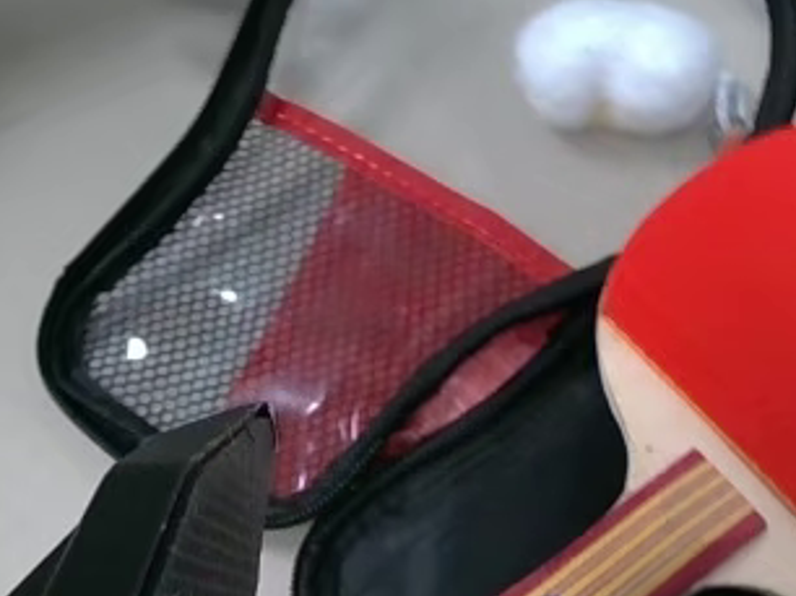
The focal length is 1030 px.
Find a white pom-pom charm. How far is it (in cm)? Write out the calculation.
Position in the image: (617, 63)
Endpoints: (515, 59), (725, 73)
Size in the image = √((725 − 515)² + (73 − 59)²) = 210 px
Real size ≈ 6.6 cm
Distance = focal length × real size ÷ size in the image = 1030 × 6.6 ÷ 210 = 32.4 cm
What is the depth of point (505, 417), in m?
0.264
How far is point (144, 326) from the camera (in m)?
0.295
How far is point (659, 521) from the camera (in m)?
0.212
